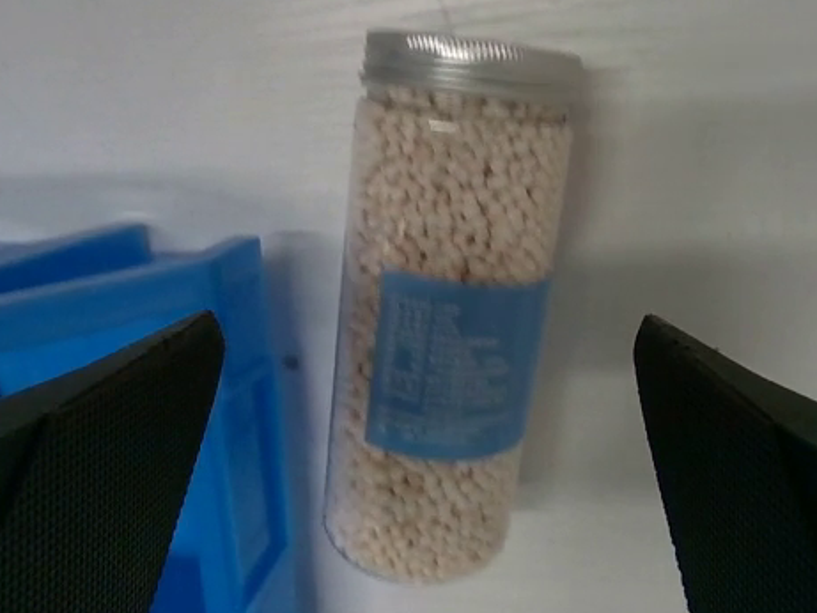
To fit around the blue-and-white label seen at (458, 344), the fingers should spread 44 mm.
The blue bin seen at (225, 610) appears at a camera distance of 213 mm.
